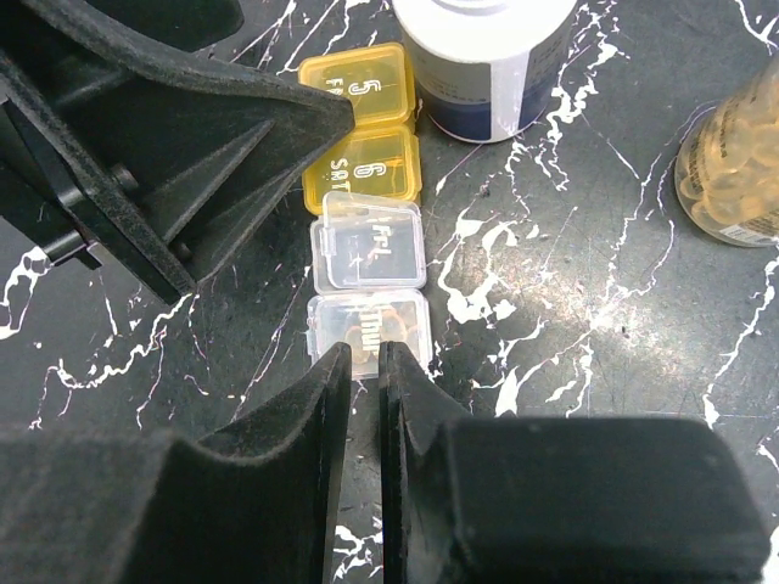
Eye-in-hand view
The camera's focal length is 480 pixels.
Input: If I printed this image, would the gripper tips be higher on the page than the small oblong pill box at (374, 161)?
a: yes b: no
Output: b
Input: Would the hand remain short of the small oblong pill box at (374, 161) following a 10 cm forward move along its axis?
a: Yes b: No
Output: b
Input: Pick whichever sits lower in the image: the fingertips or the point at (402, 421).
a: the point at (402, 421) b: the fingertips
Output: a
